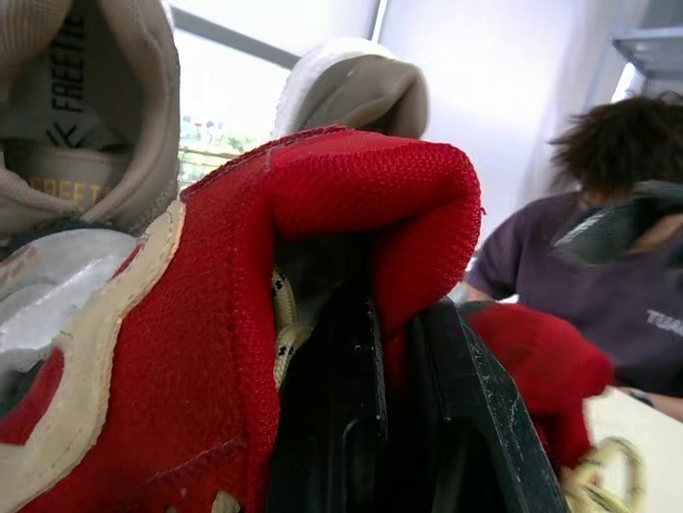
Along the viewing direction, how far away is point (306,66)? Round it. -> Point (306,66) appears at a camera distance of 9 in.
How much further from the lens than point (257,170) is point (163,40)? Round it. -> How much farther point (163,40) is than point (257,170) from the camera: 3 in.
Give the 3D distance separating point (126,200) and point (263,397). Round it. -> The real-world distance between point (126,200) and point (263,397) is approximately 4 in.
How far away does point (187,475) sit from the point where this was shot? Round it. -> In this image, the depth of point (187,475) is roughly 2 in.
Point (330,159) or point (126,200): which one is nearer the camera? -> Out of point (330,159) and point (126,200), closest to the camera is point (330,159).
Tell me how far into the scene point (263,397) sits, measured from the camera. Round it. -> The camera's distance to point (263,397) comes out to 2 in.
How far would I have to move to get from point (257,170) to point (163,40) in a straight line? Round it. -> The real-world distance between point (257,170) and point (163,40) is approximately 4 in.
